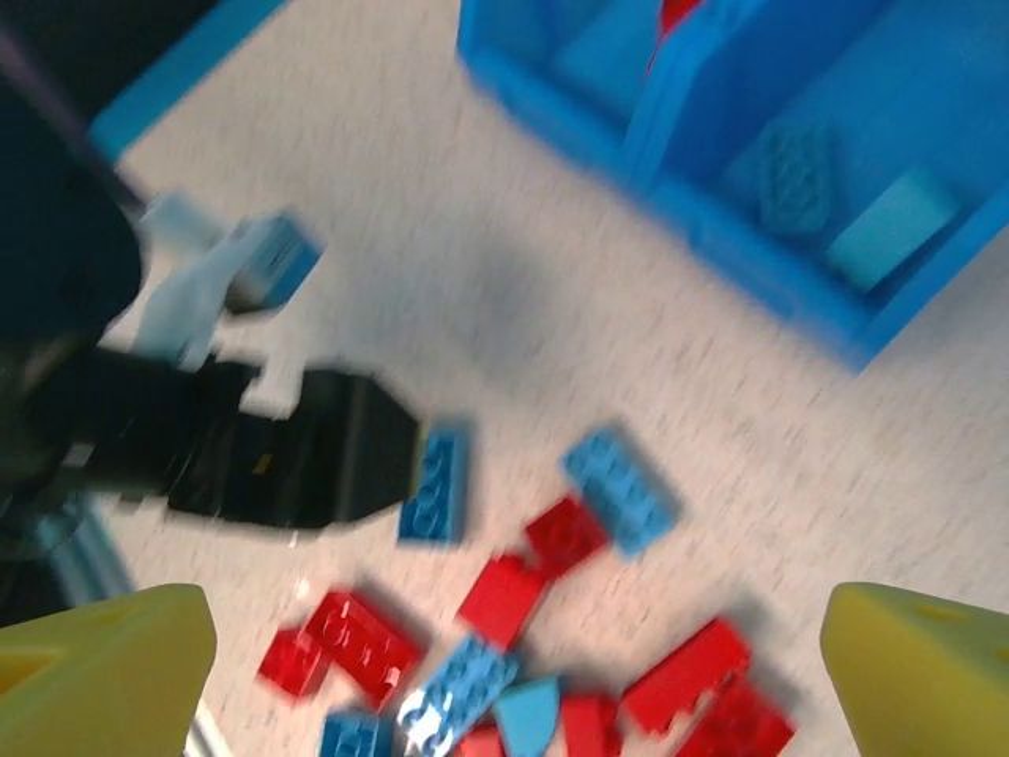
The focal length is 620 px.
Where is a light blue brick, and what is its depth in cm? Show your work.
Location: (470, 678)
Opposite edges: (432, 678), (478, 719)
Size in pixels = sqrt((478 - 432)^2 + (719 - 678)^2) = 62 px
Physical size ≈ 3.1 cm
Distance = focal length * physical size / size in pixels = 620 * 3.1 / 62 = 31.0 cm
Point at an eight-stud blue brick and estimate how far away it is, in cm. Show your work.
Location: (625, 495)
Opposite edges: (586, 435), (656, 540)
Size in pixels = sqrt((656 - 586)^2 + (540 - 435)^2) = 126 px
Physical size ≈ 6.5 cm
Distance = focal length * physical size / size in pixels = 620 * 6.5 / 126 = 32.0 cm
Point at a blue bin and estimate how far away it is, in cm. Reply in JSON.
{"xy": [902, 79], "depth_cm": 36.7}
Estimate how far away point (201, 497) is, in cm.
21.6
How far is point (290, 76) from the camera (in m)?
0.501
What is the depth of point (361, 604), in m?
0.346
